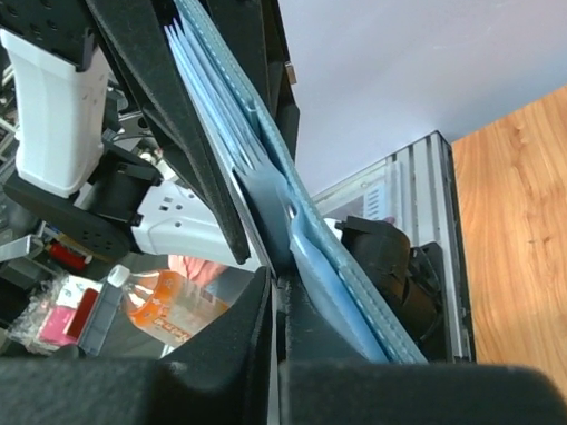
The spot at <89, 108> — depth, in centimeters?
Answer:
35.5 cm
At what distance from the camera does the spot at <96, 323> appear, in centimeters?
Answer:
346.3 cm
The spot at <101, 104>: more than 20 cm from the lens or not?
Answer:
Yes
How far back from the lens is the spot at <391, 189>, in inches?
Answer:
27.3 in
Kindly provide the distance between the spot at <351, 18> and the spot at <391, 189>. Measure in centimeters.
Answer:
24.2 cm
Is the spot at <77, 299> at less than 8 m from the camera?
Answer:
Yes
